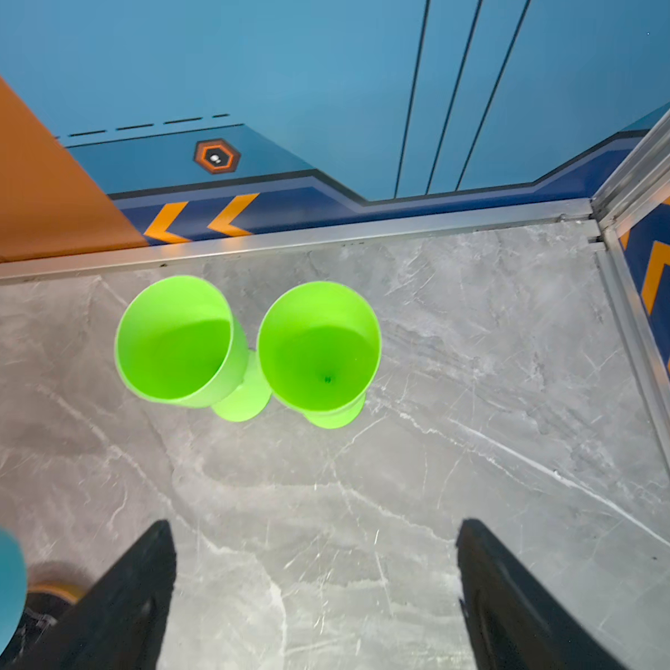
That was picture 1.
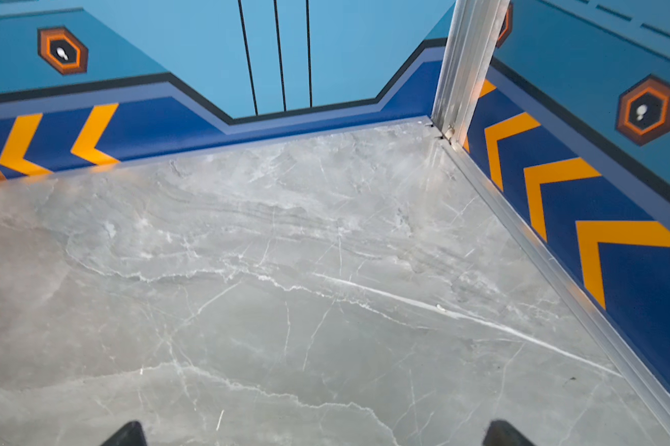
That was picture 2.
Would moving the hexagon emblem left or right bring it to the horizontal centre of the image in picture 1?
right
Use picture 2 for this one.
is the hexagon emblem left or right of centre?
right
